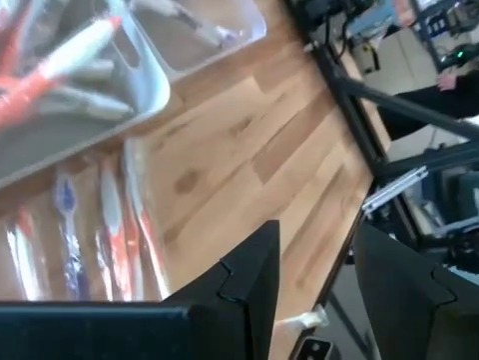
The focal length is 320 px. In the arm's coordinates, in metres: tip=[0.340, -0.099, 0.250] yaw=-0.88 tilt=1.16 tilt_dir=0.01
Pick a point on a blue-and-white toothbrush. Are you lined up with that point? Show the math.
Blue-and-white toothbrush: pixel (78, 288)
Spot straight below the gripper: (40, 288)
Error right in the image: about 0.024 m
Error up in the image: about 0.002 m
Image right, in the arm's axes = (cos(yaw), sin(yaw)) = (cos(-0.88), sin(-0.88)) = (0.637, -0.771)
Image up, in the arm's axes = (-sin(yaw), cos(yaw)) = (0.771, 0.637)
Move = error right * image right + error up * image up = 0.024 * (0.637, -0.771) + 0.002 * (0.771, 0.637) = (0.017, -0.017) m
Target = tip + move = (0.340, -0.099) + (0.017, -0.017) = (0.357, -0.116) m
Length of the move = sqrt(0.017^2 + (-0.017)^2) = 0.024 m
Lined up (within 0.02 m)? 0.024 >= 0.02, so no
